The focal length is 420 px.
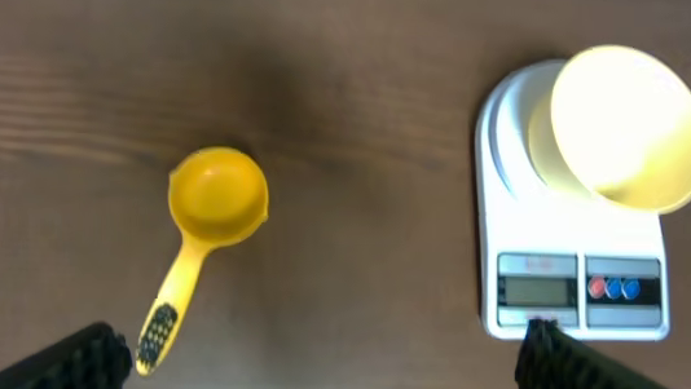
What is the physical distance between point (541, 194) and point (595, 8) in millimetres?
237

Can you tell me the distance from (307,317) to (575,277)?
8.03 inches

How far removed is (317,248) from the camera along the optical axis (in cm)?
30.7

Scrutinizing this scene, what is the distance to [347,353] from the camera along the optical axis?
293 millimetres

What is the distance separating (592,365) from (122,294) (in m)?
0.278

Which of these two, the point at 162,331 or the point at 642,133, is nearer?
the point at 162,331

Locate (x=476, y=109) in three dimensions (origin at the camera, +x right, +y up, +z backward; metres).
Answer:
(0.112, 0.073, -0.365)

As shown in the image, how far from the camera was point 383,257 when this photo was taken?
0.316 m

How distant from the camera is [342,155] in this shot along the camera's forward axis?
32.9 cm

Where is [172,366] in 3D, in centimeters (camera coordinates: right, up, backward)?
(-11.3, -11.3, -26.8)

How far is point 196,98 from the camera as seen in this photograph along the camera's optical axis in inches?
12.48

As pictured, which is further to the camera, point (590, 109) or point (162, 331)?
point (590, 109)

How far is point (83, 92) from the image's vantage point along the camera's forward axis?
0.986 ft

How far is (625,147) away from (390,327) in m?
0.227

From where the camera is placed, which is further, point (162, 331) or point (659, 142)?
point (659, 142)

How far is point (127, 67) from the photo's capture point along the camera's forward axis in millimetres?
312

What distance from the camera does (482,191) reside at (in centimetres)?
32.7
